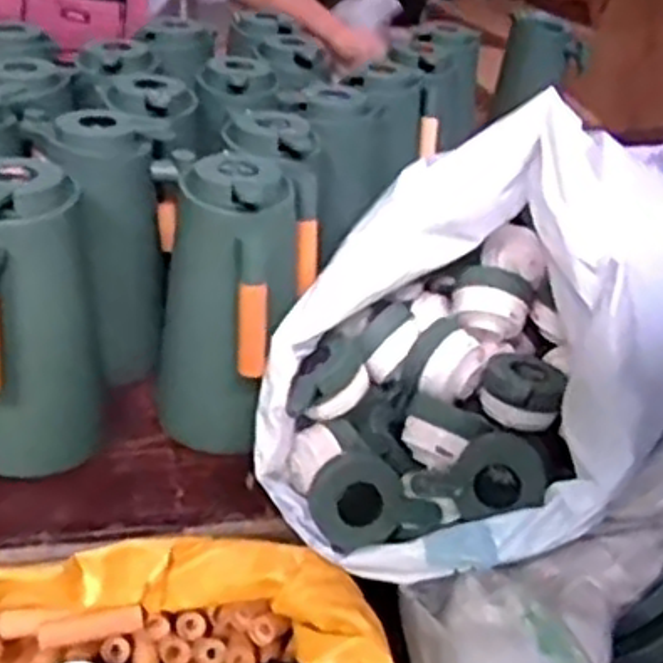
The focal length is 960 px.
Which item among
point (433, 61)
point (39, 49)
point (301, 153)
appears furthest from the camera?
point (433, 61)

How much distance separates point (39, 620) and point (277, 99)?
588 millimetres

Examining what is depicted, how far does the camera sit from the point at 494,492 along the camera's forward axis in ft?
2.475

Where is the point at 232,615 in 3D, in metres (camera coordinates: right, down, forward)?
(-0.080, 0.230, 0.776)

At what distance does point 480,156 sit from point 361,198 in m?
0.281

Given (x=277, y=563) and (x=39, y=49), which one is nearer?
(x=277, y=563)

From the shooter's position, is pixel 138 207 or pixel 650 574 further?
pixel 138 207

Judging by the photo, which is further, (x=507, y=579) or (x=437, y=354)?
(x=437, y=354)

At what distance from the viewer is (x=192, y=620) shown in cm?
79.1

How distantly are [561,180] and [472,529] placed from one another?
285 millimetres

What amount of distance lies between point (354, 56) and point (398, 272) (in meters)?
1.281

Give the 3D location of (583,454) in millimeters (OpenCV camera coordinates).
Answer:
(188, 91, 711)

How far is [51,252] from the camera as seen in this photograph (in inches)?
30.52

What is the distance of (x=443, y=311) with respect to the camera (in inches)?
35.36

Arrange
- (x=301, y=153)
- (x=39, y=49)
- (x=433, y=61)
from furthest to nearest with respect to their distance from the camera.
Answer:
1. (x=433, y=61)
2. (x=39, y=49)
3. (x=301, y=153)

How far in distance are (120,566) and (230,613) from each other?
97 millimetres

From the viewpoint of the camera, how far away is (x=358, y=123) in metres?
1.050

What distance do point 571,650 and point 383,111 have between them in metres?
0.664

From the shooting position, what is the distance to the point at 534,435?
2.647ft

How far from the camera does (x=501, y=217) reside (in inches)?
31.64

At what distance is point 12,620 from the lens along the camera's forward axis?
2.501 feet

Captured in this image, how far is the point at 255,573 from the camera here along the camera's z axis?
2.493ft

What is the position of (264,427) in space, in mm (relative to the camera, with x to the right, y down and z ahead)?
(-56, 80, 798)
